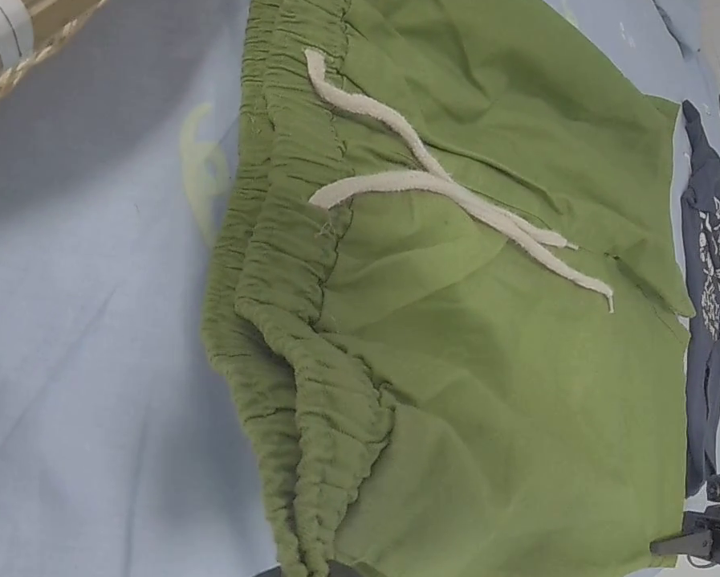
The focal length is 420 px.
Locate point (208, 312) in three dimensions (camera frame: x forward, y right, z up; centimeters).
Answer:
(13.2, -5.0, -0.7)

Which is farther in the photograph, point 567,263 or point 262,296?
point 567,263

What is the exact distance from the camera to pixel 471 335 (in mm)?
202

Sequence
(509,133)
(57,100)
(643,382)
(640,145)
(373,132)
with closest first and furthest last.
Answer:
(57,100)
(373,132)
(509,133)
(640,145)
(643,382)

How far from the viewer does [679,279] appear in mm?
367

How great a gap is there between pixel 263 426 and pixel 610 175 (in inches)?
11.92

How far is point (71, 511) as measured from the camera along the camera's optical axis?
10.4cm

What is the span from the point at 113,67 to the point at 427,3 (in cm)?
13.8

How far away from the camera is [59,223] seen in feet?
0.382

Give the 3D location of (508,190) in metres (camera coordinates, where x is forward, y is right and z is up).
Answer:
(0.231, 0.083, 0.056)

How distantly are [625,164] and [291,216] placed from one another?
11.36 inches

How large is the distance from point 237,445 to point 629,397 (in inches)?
14.07

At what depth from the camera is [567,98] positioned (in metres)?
0.250

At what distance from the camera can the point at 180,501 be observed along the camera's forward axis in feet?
0.413

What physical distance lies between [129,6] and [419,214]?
144 mm

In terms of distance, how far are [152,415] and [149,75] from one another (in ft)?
0.415

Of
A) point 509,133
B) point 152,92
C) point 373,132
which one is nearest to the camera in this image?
point 152,92

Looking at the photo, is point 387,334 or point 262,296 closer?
point 262,296

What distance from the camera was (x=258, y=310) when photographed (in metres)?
0.130

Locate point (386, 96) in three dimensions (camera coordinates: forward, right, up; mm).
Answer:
(178, 13, 84)

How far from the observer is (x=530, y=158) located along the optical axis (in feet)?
0.807

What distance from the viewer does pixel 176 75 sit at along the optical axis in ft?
0.478
